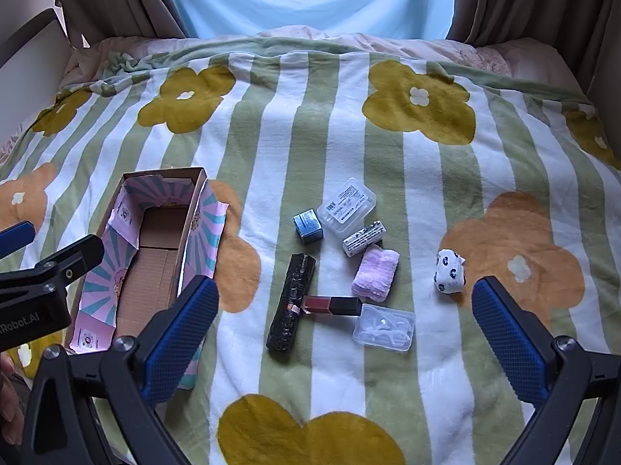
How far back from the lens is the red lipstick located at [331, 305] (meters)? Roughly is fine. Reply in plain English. From where the picture was taken, the red lipstick located at [331, 305] is about 0.38 m away.
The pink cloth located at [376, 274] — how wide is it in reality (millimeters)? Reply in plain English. The width of the pink cloth located at [376, 274] is 52 mm.
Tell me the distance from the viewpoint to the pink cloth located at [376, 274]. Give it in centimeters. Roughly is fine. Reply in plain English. The depth of the pink cloth located at [376, 274] is 41 cm.
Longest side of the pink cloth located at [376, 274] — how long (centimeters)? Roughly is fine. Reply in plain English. The actual length of the pink cloth located at [376, 274] is close to 8 cm.
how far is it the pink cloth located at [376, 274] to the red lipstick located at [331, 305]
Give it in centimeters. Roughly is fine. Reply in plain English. A straight line from the pink cloth located at [376, 274] to the red lipstick located at [331, 305] would be 8 cm long.
